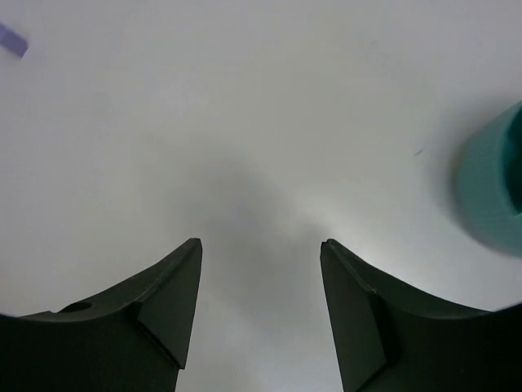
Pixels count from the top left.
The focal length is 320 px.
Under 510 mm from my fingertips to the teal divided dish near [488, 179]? yes
